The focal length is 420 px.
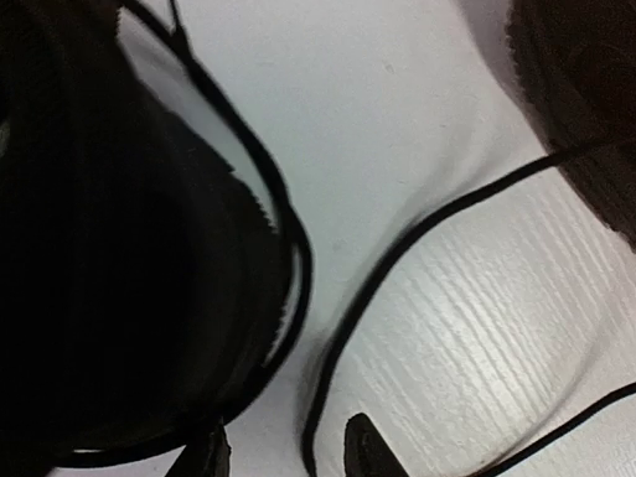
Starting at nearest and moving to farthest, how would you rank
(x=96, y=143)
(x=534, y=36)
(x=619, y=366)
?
(x=96, y=143), (x=534, y=36), (x=619, y=366)

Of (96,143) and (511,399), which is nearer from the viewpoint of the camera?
(96,143)

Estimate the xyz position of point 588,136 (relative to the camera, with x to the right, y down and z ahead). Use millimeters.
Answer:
(88, -31, 115)

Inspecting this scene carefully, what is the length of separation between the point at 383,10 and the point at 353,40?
0.69 inches

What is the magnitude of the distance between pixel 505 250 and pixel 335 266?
60 millimetres

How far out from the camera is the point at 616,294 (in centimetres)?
13.6

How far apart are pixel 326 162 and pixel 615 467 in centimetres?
18.2

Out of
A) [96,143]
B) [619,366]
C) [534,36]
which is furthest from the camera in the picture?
[619,366]

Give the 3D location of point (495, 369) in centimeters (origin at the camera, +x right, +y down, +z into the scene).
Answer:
(6.4, 4.8, 13.9)

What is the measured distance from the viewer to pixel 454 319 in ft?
0.457

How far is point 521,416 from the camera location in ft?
0.454

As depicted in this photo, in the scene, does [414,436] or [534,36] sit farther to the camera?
[414,436]

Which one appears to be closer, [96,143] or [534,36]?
[96,143]

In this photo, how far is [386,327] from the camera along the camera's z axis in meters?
0.140

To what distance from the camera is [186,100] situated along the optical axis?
0.469 ft

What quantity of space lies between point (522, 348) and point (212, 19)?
169mm

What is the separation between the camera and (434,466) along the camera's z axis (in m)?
0.140

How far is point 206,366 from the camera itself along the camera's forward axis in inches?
3.50

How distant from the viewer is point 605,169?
0.117 m

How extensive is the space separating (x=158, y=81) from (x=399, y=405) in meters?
0.148

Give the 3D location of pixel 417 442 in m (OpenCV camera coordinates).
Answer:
(0.037, 0.075, 0.140)

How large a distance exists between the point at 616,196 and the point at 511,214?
40mm

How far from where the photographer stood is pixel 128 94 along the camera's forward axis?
79 mm
